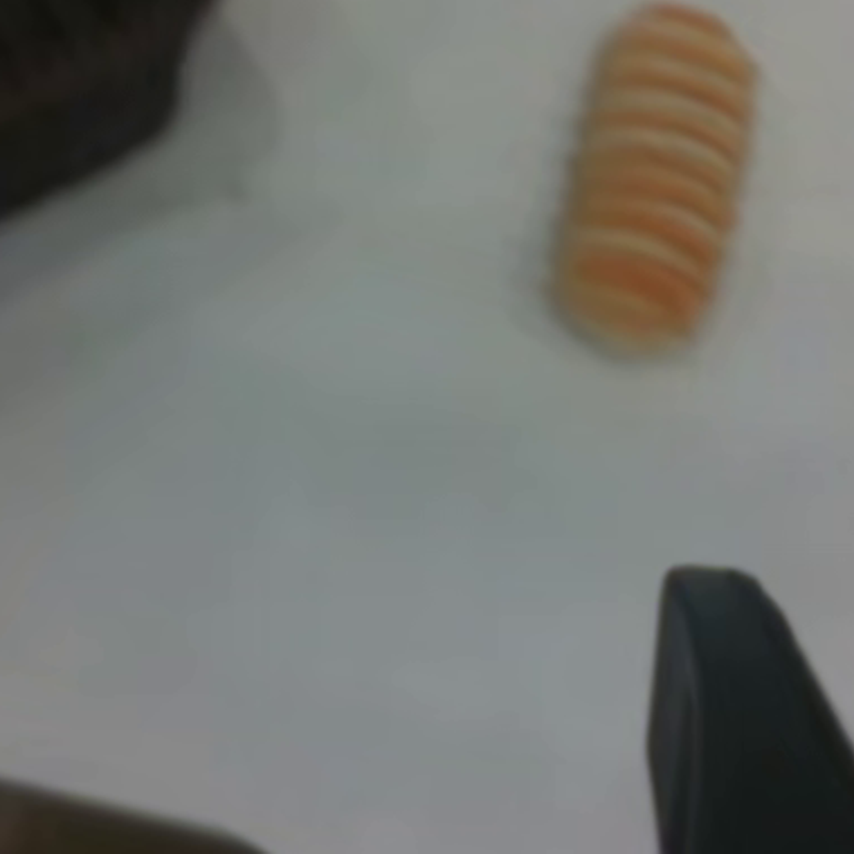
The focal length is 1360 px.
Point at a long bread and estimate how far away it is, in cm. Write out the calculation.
Position in the image: (652, 176)
Opposite edges: (568, 163), (741, 194)
Span in pixels = √((741 − 568)² + (194 − 163)²) = 176 px
Physical span ≈ 6.2 cm
Distance = focal length × physical span / span in pixels = 1360 × 6.2 / 176 = 47.9 cm
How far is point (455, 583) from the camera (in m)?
0.465
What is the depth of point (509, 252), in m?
0.529
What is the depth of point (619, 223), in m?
0.477
